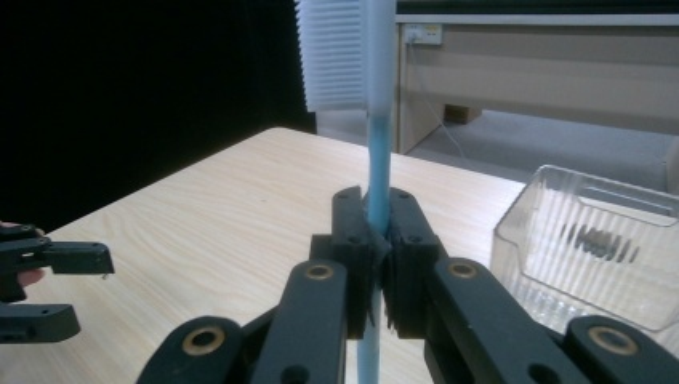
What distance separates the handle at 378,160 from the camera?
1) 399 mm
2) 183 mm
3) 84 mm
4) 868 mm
3)
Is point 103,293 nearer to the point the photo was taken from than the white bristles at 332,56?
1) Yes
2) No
2)
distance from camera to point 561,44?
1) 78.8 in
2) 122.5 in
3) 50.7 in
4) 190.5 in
3)
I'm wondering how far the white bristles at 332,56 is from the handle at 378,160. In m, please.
0.026 m
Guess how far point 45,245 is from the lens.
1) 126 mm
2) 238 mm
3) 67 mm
2)
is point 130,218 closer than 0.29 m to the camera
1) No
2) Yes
1)
